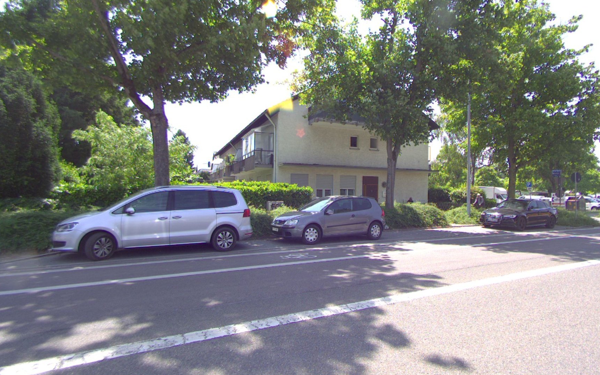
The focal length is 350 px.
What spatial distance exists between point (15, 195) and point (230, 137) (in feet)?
75.8

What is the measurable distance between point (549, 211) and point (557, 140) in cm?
535

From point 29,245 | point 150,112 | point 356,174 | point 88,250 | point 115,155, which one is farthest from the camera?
point 356,174

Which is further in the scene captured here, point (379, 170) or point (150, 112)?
point (379, 170)

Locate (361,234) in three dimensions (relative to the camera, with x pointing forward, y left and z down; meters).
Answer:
(12.56, -2.24, 1.66)

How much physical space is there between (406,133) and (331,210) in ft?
22.8

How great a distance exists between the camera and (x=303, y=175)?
906 inches

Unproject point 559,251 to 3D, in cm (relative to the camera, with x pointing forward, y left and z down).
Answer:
(855, -657, 156)

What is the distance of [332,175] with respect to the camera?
23692mm

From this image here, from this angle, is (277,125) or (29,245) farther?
(277,125)

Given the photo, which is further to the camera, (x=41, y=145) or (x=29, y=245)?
(x=41, y=145)

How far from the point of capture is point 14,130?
481 inches

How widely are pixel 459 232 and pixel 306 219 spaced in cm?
726

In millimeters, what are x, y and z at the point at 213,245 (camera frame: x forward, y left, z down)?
(9359, 2332, 1488)

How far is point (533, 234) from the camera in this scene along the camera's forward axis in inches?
510

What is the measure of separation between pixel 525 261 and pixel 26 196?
1559 centimetres

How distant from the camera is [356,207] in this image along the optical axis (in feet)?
38.4

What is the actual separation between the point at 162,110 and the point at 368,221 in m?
7.89

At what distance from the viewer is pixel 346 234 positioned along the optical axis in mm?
12543

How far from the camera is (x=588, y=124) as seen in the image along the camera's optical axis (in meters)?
19.3

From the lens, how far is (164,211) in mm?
8661

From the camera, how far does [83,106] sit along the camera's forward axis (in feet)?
83.2

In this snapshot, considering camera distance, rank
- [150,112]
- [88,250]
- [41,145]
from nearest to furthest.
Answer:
[88,250] → [150,112] → [41,145]
